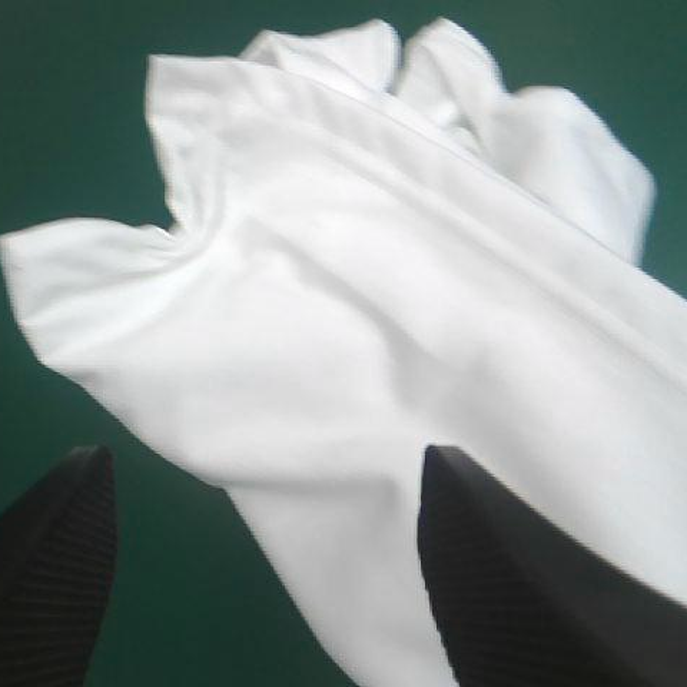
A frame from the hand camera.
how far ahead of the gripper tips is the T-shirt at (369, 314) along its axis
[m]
about 0.150 meters
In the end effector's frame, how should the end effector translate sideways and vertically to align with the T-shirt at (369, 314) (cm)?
right by 4.3 centimeters; down by 2.4 centimeters
